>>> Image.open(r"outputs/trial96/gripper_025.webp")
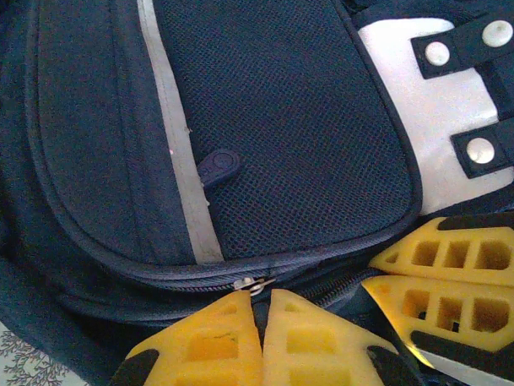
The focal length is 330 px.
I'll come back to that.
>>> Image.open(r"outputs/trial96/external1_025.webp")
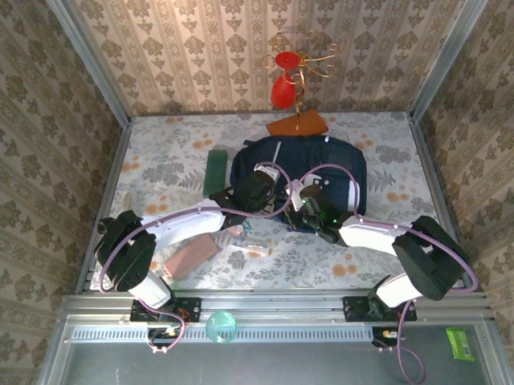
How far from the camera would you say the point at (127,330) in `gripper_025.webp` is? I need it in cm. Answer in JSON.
{"result_cm": 13.0}
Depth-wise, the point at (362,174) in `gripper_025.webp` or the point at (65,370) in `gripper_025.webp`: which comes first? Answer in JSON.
{"result": "point at (362,174) in `gripper_025.webp`"}
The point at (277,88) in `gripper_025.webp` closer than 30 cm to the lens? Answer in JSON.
{"result": true}
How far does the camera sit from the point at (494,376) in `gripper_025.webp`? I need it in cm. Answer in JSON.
{"result_cm": 8.6}
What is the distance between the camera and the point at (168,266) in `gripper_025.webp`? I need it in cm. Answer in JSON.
{"result_cm": 11.3}
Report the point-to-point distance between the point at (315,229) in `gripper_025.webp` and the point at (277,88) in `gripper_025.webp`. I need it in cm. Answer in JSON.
{"result_cm": 7.2}
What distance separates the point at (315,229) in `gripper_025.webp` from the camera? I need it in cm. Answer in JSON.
{"result_cm": 13.0}
